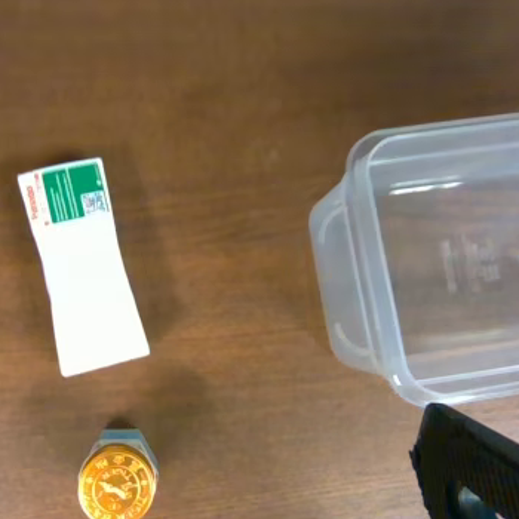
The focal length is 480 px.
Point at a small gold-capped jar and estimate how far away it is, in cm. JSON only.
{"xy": [116, 484], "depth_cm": 23.9}
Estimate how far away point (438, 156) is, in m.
0.263
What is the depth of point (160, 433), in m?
0.298
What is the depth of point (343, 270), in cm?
32.1
